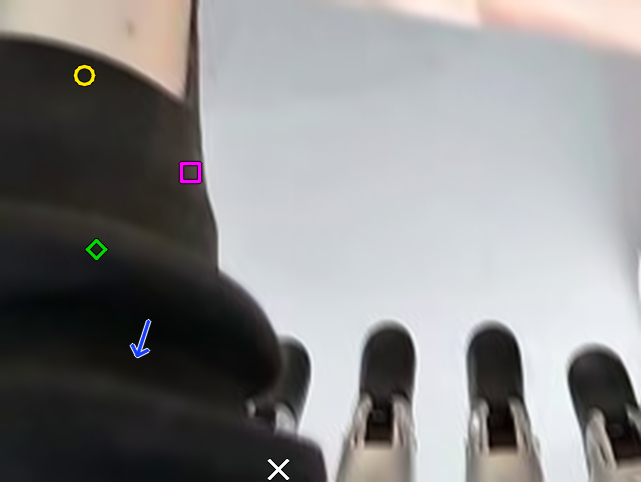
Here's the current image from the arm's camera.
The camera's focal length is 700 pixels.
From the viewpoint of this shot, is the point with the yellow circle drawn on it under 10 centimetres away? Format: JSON {"value": true}
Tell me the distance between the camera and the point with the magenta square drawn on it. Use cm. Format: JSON {"value_cm": 8.1}
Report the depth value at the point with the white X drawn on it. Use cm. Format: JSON {"value_cm": 6.5}
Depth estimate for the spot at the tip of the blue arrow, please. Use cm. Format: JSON {"value_cm": 6.5}
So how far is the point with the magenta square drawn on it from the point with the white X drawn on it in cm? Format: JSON {"value_cm": 3.4}
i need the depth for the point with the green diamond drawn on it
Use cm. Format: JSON {"value_cm": 6.4}
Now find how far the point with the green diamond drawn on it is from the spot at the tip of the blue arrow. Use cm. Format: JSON {"value_cm": 1.0}
